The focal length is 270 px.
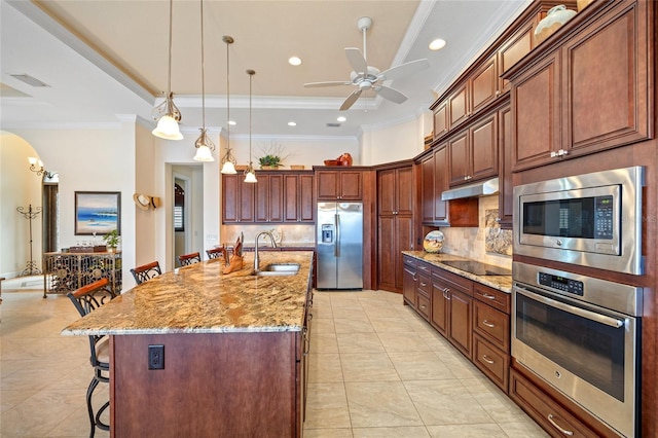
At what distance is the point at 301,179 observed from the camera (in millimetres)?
5617

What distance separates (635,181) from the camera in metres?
1.18

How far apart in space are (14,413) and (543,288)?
366 cm

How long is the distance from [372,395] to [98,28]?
446 centimetres

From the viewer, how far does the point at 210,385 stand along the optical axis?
1308 millimetres

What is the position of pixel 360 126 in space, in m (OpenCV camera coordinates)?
(0.62, -1.82, 5.43)

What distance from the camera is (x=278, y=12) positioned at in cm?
265

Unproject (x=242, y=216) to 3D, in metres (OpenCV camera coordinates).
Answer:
(-1.78, -0.05, 5.60)

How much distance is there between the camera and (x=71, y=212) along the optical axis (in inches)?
206

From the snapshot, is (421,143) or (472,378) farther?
(421,143)

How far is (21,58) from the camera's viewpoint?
3.07 m

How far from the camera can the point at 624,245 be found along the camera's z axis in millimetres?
1217

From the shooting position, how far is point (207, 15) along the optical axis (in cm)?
272

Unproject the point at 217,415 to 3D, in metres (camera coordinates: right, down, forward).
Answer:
(-0.53, 0.94, 1.30)

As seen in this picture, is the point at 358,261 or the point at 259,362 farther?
the point at 358,261

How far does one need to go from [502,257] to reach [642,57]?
81.0 inches

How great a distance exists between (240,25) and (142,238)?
159 inches

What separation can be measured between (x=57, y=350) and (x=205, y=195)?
315cm

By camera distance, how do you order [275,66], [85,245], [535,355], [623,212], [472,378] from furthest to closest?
[85,245]
[275,66]
[472,378]
[535,355]
[623,212]

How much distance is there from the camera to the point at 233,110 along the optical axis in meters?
4.59

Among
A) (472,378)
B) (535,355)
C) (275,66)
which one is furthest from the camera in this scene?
(275,66)

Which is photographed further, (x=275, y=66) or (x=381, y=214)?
(x=381, y=214)

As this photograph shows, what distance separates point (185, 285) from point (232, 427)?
103 centimetres
